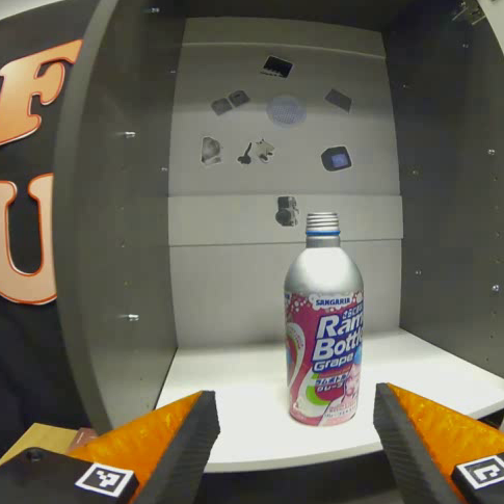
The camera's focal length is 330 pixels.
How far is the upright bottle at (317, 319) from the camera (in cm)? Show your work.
True size ≈ 6.0 cm
Endpoints: (284, 319), (363, 319)
Size in the image = 363 - 284 = 79 px
Depth = focal length · true size / size in the image = 330 · 6.0 / 79 = 25.1 cm
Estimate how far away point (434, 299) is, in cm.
39.9
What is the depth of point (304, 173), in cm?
48.6
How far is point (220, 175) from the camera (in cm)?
46.4
